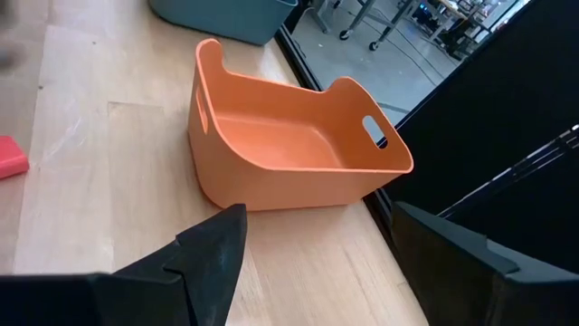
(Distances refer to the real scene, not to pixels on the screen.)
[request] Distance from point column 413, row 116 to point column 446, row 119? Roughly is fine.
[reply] About 17 cm.
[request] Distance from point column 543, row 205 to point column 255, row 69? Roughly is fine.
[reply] About 105 cm.
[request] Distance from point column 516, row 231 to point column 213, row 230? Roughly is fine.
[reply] About 124 cm.
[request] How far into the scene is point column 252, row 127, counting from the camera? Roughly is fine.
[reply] About 32 cm.
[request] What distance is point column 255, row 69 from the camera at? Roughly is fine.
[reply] About 41 cm.
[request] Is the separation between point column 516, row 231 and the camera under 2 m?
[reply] Yes.
